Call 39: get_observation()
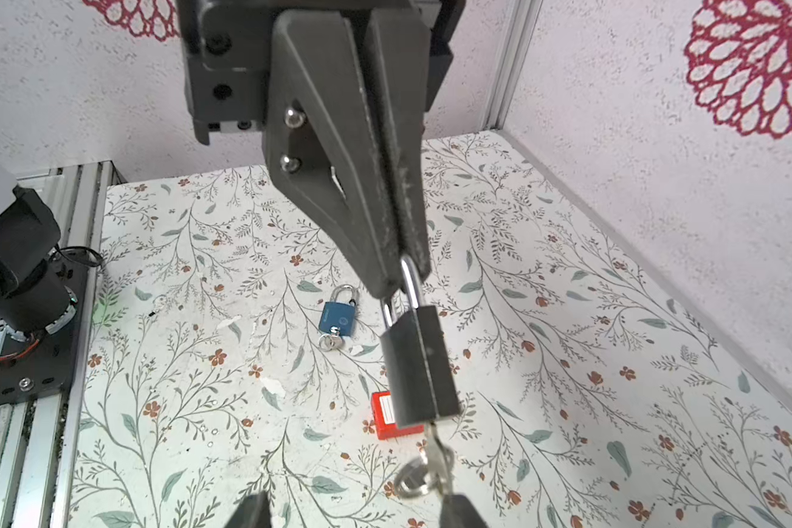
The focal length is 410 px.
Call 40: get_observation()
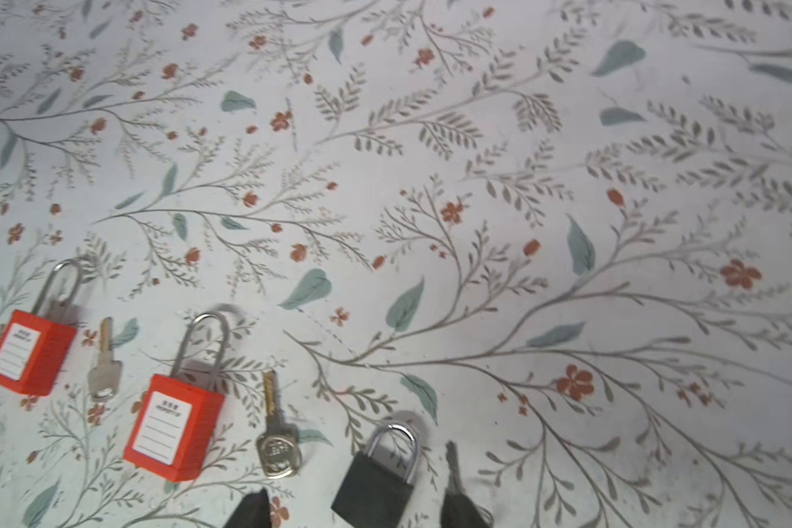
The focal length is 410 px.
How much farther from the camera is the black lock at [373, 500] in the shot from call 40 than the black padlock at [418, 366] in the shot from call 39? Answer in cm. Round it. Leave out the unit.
8
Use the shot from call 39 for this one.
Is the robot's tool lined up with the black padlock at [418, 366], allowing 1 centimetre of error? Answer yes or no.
No
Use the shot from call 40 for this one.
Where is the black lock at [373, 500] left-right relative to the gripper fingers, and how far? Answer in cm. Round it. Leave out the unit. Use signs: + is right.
+1
